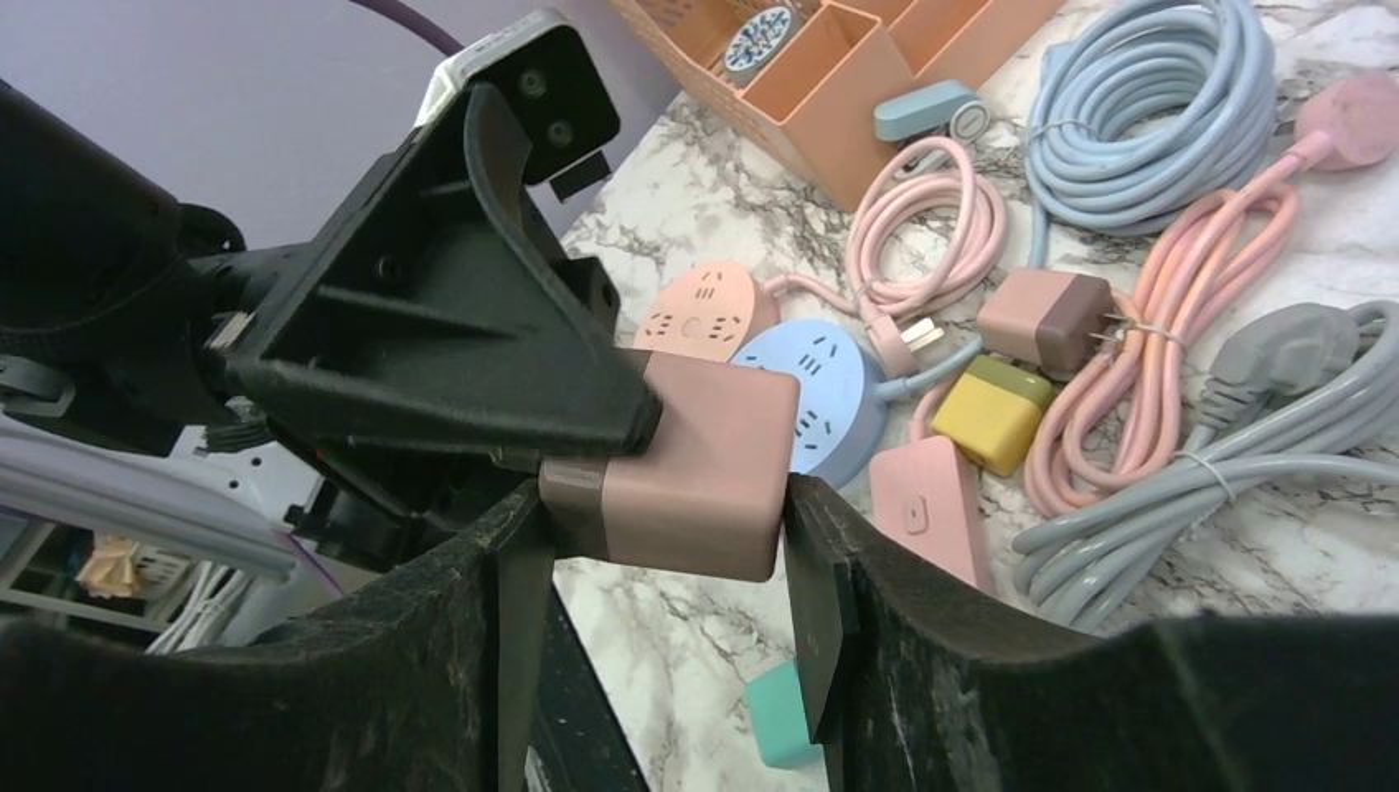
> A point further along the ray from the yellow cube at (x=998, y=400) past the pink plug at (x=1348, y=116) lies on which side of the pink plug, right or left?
Right.
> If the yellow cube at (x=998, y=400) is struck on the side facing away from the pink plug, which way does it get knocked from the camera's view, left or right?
Right.
